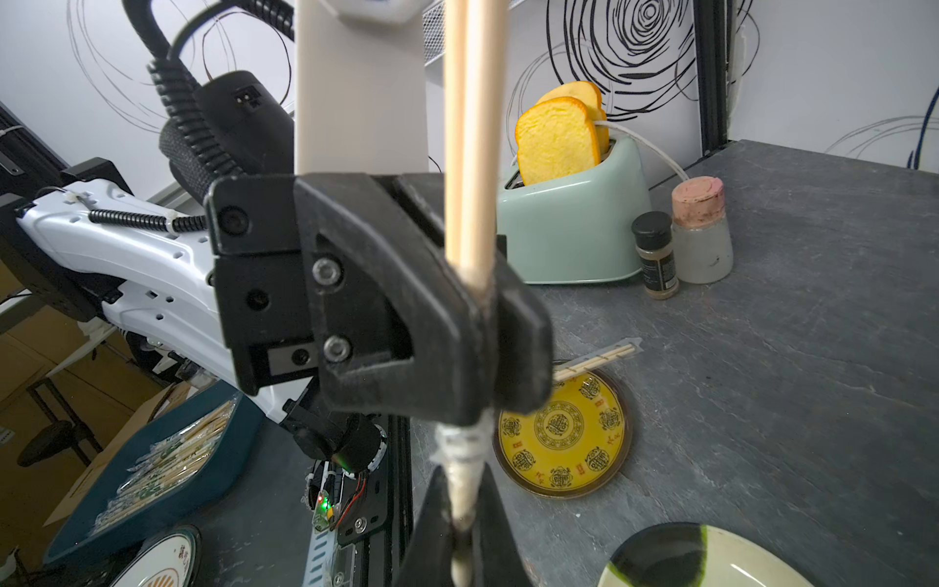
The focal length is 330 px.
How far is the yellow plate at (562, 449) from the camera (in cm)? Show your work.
Physical span: about 13.9 cm
Edges: (507, 473), (627, 409)
Apparent span = sqrt((627 - 507)^2 + (473 - 409)^2) = 136 px
Distance = focal length * physical span / apparent span = 330 * 13.9 / 136 = 33.7 cm
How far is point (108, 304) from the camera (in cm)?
29.5
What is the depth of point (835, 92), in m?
0.462
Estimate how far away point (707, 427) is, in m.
0.305
